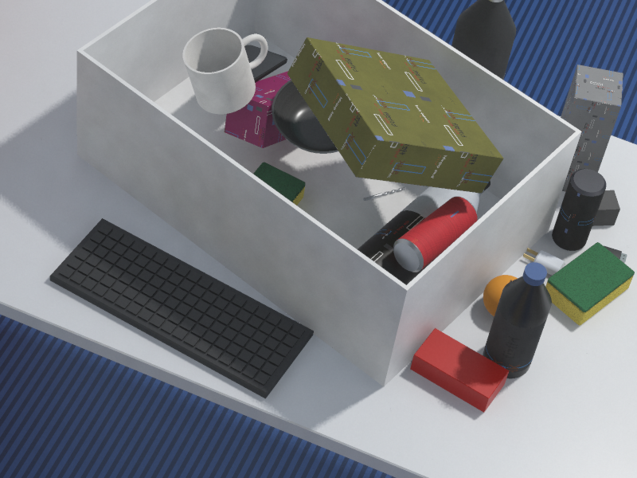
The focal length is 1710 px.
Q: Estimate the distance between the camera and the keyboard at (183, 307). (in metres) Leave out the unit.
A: 2.40
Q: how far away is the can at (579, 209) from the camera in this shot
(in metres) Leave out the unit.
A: 2.49
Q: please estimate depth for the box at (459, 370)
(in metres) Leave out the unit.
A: 2.36
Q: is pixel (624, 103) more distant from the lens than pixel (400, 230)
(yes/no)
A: yes
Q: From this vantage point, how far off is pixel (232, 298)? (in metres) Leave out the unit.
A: 2.42
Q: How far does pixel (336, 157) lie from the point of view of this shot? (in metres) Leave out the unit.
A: 2.63
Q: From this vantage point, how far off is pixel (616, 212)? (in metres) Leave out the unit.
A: 2.58
